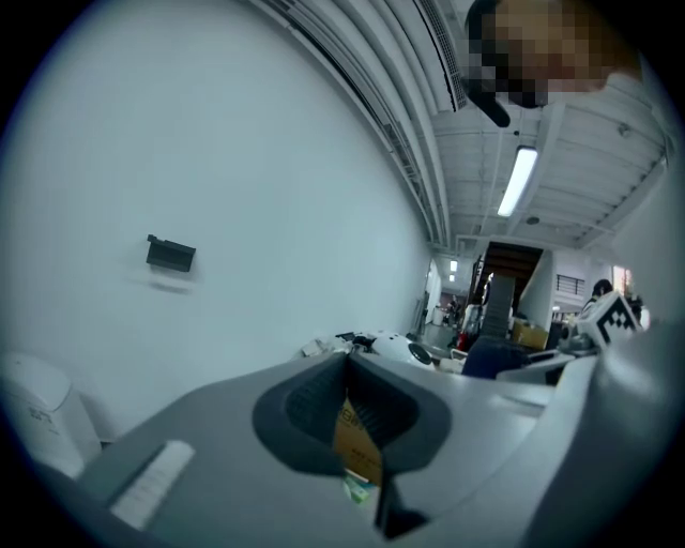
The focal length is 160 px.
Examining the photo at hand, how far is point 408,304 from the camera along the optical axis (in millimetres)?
2652

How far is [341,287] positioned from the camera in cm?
120.7

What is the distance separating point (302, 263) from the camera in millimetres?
897

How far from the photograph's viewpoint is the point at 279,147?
653mm

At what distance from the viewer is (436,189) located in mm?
1834

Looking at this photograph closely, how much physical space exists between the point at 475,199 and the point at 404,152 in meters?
1.49

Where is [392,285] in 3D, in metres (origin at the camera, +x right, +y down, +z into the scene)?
(0.581, 0.152, 1.957)

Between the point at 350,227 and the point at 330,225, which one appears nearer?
the point at 330,225

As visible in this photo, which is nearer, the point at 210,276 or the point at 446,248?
the point at 210,276

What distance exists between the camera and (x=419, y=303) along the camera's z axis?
3301 millimetres

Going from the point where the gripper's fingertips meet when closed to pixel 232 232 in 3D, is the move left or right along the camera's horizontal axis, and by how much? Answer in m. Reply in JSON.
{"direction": "left", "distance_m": 0.480}

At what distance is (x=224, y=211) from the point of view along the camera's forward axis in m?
0.54

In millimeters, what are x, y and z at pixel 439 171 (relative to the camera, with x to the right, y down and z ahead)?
(1024, -1111, 1442)

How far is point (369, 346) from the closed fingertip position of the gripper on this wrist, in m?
0.96

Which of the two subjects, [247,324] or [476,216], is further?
[476,216]

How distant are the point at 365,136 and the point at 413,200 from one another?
1.40 meters

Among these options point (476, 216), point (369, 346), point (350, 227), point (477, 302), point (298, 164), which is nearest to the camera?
point (298, 164)

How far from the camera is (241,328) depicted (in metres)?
0.66

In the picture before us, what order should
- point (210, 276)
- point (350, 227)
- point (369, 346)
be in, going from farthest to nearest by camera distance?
point (350, 227) > point (369, 346) > point (210, 276)

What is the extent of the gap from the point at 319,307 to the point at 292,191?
2.397 feet

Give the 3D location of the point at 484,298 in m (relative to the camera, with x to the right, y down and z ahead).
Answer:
(2.786, 0.504, 2.628)

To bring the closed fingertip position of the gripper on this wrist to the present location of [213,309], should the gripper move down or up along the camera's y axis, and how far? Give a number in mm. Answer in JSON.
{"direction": "down", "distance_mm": 102}

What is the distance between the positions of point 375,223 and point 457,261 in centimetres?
368.2

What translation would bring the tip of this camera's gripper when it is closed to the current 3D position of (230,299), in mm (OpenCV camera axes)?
(-512, 61, 504)

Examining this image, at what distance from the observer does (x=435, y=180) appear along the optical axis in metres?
1.68

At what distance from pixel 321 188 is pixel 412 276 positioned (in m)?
2.21

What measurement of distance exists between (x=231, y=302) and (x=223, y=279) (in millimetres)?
108
